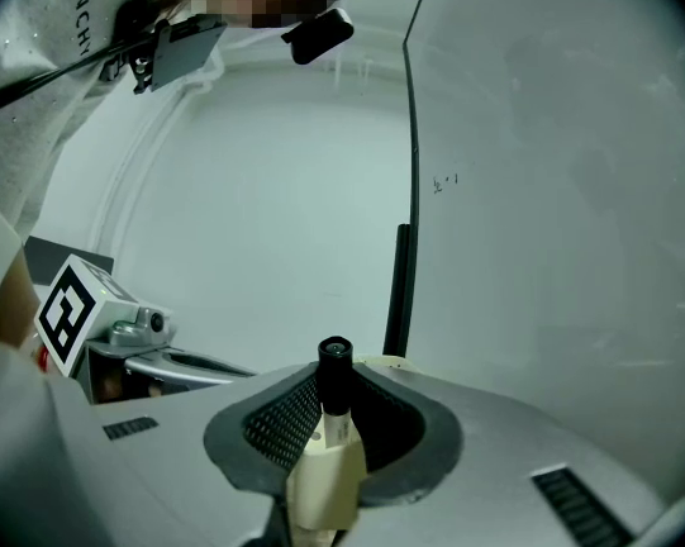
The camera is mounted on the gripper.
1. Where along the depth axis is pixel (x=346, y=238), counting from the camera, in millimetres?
Approx. 1398 millimetres.
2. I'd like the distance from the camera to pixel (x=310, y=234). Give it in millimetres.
Approx. 1371 millimetres.
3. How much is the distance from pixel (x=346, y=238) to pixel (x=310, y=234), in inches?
Approx. 10.3 inches.
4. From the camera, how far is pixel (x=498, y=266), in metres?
Approx. 0.107 metres.
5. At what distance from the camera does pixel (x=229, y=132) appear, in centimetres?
Approx. 139.4 centimetres.
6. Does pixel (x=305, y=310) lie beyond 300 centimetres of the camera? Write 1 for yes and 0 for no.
0
